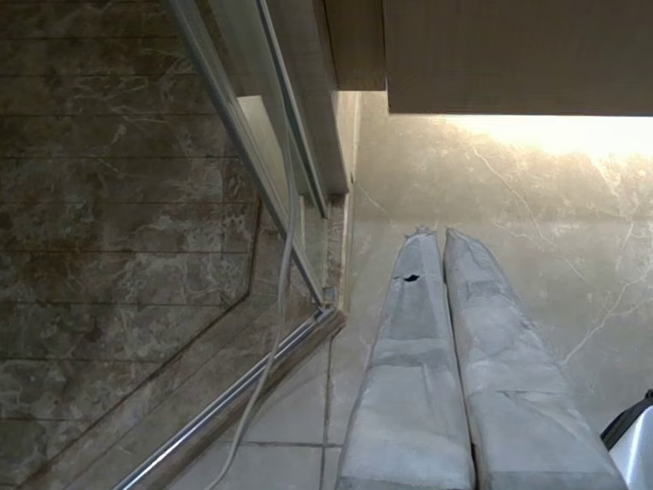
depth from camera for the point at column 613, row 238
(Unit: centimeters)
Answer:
79.2
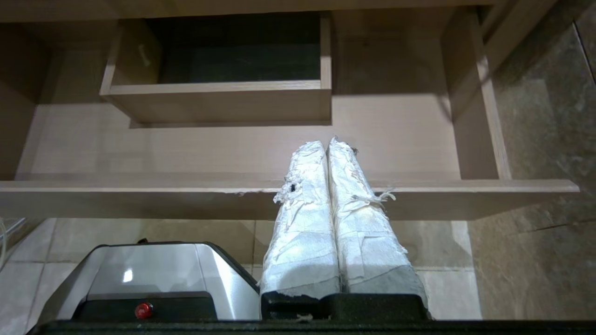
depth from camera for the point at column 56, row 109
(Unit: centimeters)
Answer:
67.6
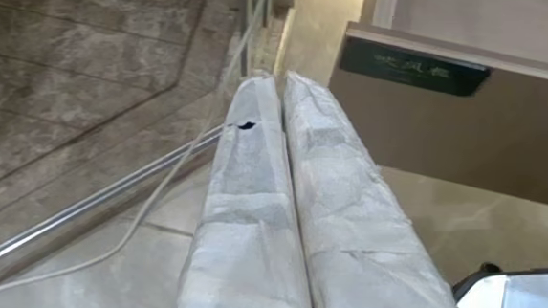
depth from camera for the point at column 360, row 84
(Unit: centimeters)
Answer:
49.3
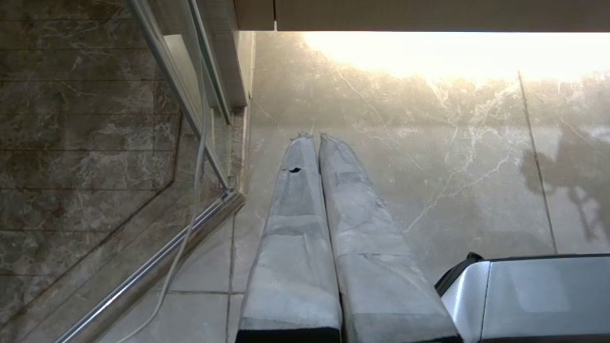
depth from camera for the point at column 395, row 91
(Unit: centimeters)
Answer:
88.5
